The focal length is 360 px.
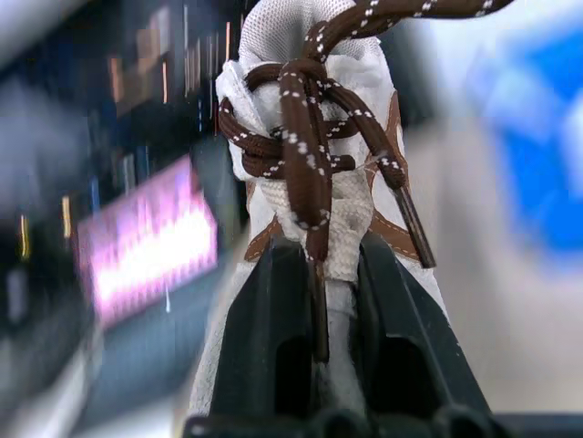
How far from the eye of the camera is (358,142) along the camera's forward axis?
93 millimetres

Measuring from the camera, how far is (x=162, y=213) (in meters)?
0.64

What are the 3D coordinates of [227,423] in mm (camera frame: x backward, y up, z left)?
(-52, -30, 9)

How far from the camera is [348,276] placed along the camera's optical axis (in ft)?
0.25

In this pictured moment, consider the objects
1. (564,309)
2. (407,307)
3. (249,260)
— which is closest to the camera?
(407,307)

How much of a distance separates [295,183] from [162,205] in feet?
2.05

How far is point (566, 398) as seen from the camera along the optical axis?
0.22 meters

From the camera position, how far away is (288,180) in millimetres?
68

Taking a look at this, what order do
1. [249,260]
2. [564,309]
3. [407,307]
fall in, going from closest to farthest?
[407,307] < [249,260] < [564,309]

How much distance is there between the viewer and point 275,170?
0.08 metres

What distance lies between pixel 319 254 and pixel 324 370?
23mm

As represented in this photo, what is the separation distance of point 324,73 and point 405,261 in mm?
51

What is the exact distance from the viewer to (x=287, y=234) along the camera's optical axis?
3.40 inches

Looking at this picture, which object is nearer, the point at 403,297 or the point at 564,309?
the point at 403,297

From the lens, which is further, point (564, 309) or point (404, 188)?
point (564, 309)

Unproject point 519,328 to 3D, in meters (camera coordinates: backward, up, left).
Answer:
(-0.270, -0.082, -0.172)

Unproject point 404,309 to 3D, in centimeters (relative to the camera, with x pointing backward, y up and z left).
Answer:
(-6.5, -1.6, -2.0)

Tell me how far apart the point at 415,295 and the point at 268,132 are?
49 millimetres

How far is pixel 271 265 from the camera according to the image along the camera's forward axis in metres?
0.07

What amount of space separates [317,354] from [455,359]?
0.02 metres

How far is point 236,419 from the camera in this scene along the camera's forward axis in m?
0.05

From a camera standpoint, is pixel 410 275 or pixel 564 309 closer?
pixel 410 275
